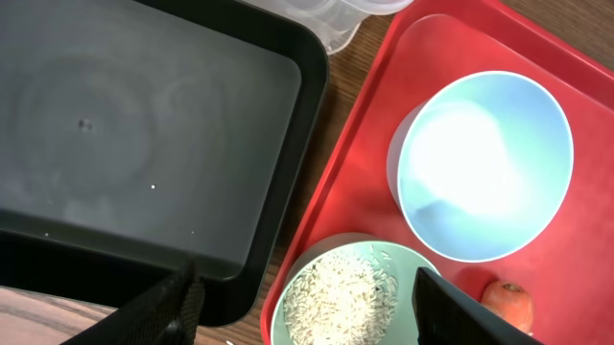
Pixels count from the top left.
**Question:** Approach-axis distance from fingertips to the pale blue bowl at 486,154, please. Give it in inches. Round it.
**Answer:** 6 in

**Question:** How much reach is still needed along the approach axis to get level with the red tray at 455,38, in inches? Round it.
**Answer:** 7 in

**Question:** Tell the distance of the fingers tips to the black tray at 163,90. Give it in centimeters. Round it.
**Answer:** 17 cm

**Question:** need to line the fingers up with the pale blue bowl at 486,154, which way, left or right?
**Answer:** right

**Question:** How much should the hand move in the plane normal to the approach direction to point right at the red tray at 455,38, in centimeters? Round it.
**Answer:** 11 cm to the right, then 6 cm up

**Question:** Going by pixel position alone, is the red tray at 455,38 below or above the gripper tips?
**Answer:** above

